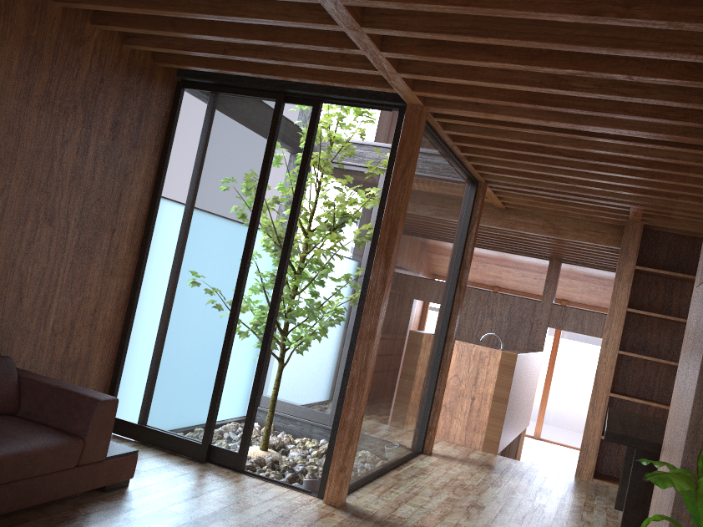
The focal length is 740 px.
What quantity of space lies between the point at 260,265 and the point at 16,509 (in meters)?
1.96

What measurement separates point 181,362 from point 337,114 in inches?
84.9

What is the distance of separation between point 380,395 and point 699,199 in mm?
2626

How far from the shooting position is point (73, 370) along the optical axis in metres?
4.36

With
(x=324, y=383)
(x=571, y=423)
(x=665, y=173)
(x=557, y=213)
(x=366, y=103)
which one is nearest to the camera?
(x=366, y=103)

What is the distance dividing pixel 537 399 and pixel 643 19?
366 inches

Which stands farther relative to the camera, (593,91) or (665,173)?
(665,173)

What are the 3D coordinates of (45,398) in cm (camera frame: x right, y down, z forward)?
(-142, 63, 347)

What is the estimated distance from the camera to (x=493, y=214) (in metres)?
7.35

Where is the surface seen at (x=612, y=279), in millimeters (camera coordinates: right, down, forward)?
(3168, 193, 8921)

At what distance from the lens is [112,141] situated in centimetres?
431

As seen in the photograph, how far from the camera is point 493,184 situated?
6.11 meters

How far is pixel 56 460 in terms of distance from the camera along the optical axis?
3.16 meters

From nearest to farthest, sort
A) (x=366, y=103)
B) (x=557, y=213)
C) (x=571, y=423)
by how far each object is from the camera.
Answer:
(x=366, y=103), (x=557, y=213), (x=571, y=423)

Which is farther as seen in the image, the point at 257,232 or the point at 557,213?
the point at 557,213

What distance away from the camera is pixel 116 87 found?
426 cm

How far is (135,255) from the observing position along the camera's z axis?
15.4 ft

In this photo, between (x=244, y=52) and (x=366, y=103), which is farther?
(x=366, y=103)

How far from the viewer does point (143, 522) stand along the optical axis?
10.8 ft

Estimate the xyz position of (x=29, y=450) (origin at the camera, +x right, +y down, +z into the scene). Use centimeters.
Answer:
(-130, 76, 302)

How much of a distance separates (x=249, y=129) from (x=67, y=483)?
2300 mm

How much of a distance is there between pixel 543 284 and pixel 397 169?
18.0 ft

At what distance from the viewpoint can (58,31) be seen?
3792mm
